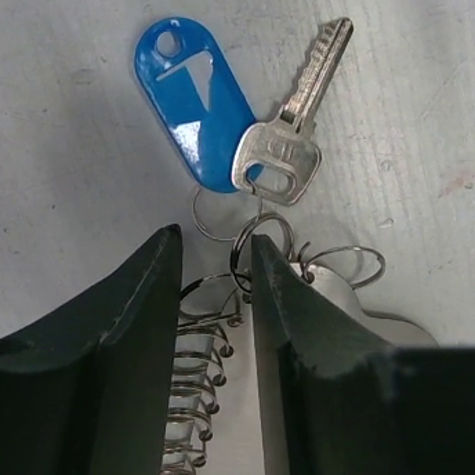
Distance of the blue tag from the lens in cm? Just the number.
Answer:
14.5
What distance separates the key at [279, 144] from the blue tag at [205, 113] in cm? Just the number.
Answer:
2.3
Quick check: width of the blue tag in cm? Just the number.
Answer:
2.2
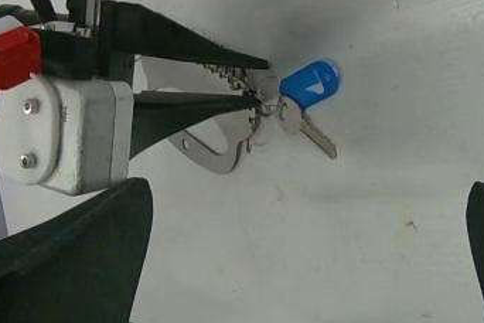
Distance of the key at [292, 118] from the lens in cm? Just the number.
Answer:
34.8
What distance separates the blue tag at [314, 82] from the key at [292, 118] in cm? Just the number.
Answer:
3.5
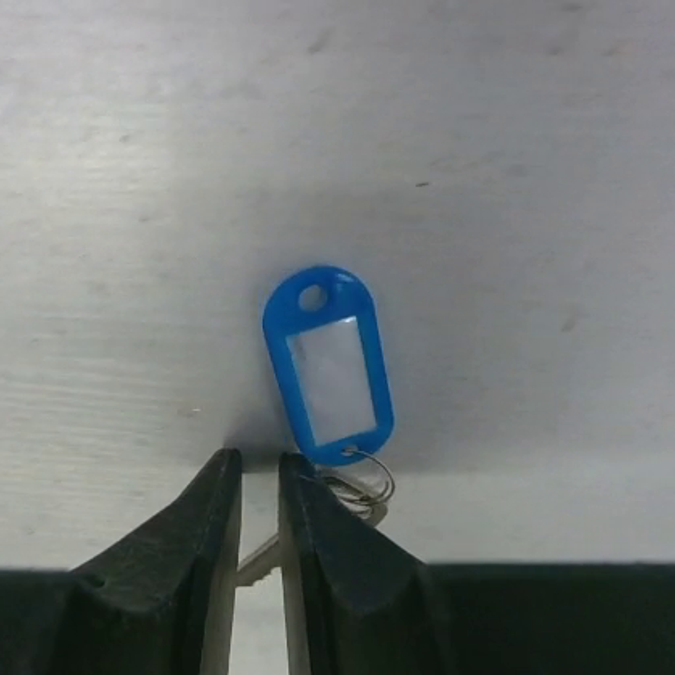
Distance of the blue tag from the lens in cm? Just the number.
Answer:
13.1
